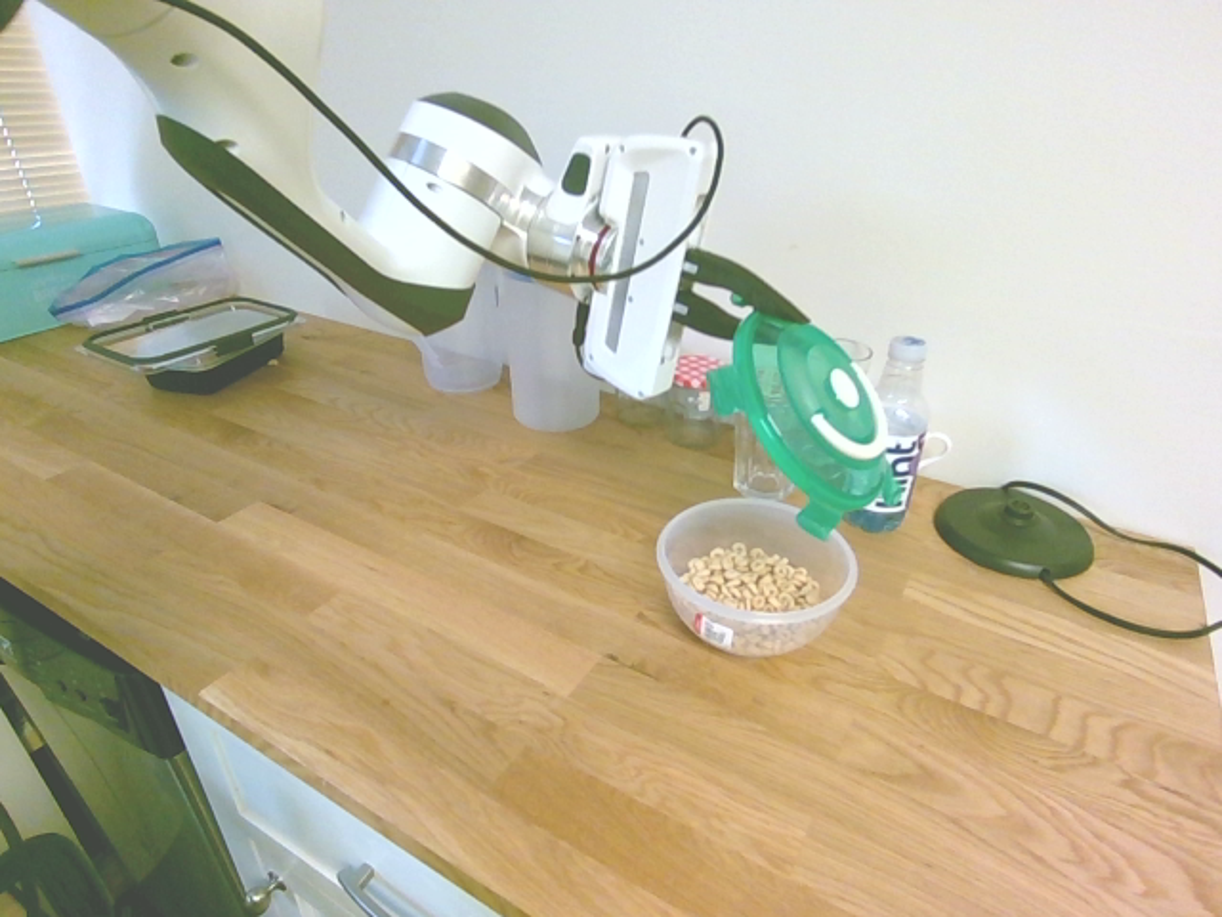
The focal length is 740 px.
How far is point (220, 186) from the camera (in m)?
0.389
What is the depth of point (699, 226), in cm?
54.6
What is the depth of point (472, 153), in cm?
51.6
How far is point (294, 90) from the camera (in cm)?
37.1
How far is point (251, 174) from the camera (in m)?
0.386
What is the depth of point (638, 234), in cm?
54.6
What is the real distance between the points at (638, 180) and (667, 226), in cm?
4.1
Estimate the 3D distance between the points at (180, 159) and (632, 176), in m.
0.289
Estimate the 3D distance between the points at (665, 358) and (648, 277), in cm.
7.3
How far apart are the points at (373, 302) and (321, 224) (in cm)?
8.3
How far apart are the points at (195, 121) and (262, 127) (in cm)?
3.0
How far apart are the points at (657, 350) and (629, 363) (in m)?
0.030
